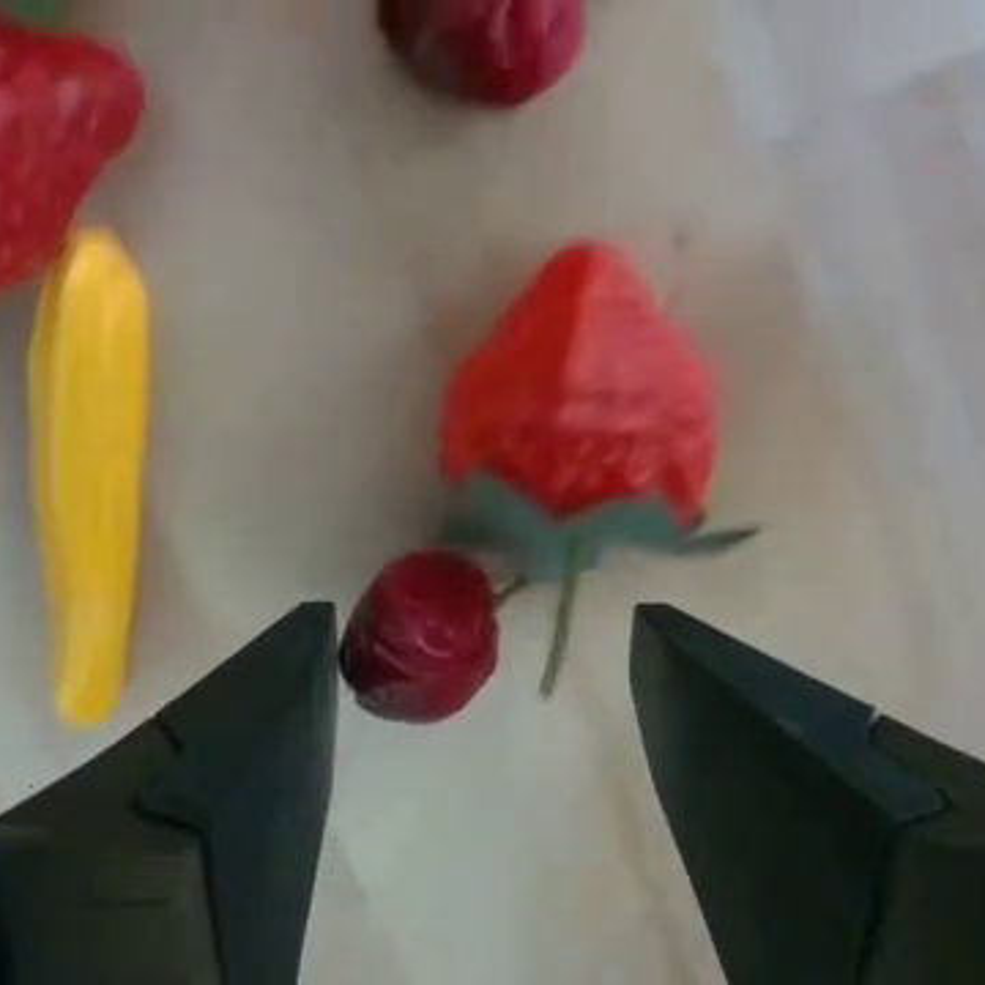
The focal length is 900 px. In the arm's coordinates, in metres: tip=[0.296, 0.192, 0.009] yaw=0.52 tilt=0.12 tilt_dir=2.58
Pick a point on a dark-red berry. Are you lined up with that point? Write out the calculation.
Dark-red berry: pixel (425, 636)
Going straight down, the gripper lands at: (505, 592)
Gap right in the picture ≈ -0.009 m
Gap up in the picture ≈ 0.006 m (measured in the arm's xy plane; from this camera angle, the point appears below the landing spot)
Picture right, in the arm's axes = (cos(yaw), sin(yaw)) = (cos(0.52), sin(0.52)) = (0.868, 0.497)
Picture up, in the arm's axes = (-sin(yaw), cos(yaw)) = (-0.497, 0.868)
Move = gap right × picture right + gap up × picture up = -0.009 × (0.868, 0.497) + 0.006 × (-0.497, 0.868) = (-0.011, 0.001) m
Goal = tip + move = (0.296, 0.192) + (-0.011, 0.001) = (0.285, 0.193) m
Length of the move = √((-0.011)² + 0.001²) = 0.011 m
Lined up (within 0.02 m)? 0.011 < 0.02, so yes
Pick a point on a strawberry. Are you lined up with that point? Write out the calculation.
Strawberry: pixel (584, 389)
Going straight down, the gripper lands at: (505, 592)
Gap right in the picture ≈ 0.006 m
Gap up in the picture ≈ 0.033 m
Picture right, in the arm's axes = (cos(yaw), sin(yaw)) = (cos(0.52), sin(0.52)) = (0.868, 0.497)
Picture up, in the arm's axes = (-sin(yaw), cos(yaw)) = (-0.497, 0.868)
Move = gap right × picture right + gap up × picture up = 0.006 × (0.868, 0.497) + 0.033 × (-0.497, 0.868) = (-0.011, 0.032) m
Goal = tip + move = (0.296, 0.192) + (-0.011, 0.032) = (0.285, 0.224) m
Length of the move = √((-0.011)² + 0.032²) = 0.034 m
Lined up (within 0.02 m)? 0.034 ≥ 0.02, so no
